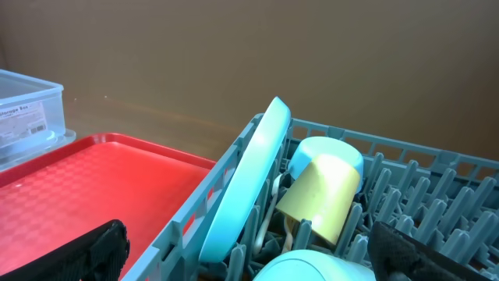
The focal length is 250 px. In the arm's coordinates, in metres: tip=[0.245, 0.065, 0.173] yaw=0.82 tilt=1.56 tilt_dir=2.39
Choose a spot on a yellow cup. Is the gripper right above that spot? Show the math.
Yellow cup: at (316, 201)
Going straight down, the gripper lands: below the image
Error right in the image ≈ 0.082 m
Error up in the image ≈ 0.137 m
Image right, in the arm's axes = (cos(yaw), sin(yaw)) = (cos(0.82), sin(0.82)) = (0.682, 0.731)
Image up, in the arm's axes = (-sin(yaw), cos(yaw)) = (-0.731, 0.682)
Move = error right · image right + error up · image up = 0.082 · (0.682, 0.731) + 0.137 · (-0.731, 0.682) = (-0.044, 0.153) m
Target = tip + move = (0.245, 0.065) + (-0.044, 0.153) = (0.201, 0.218) m
Length of the move = √((-0.044)² + 0.153²) = 0.159 m
Lined up (within 0.02 m)? 0.159 ≥ 0.02, so no
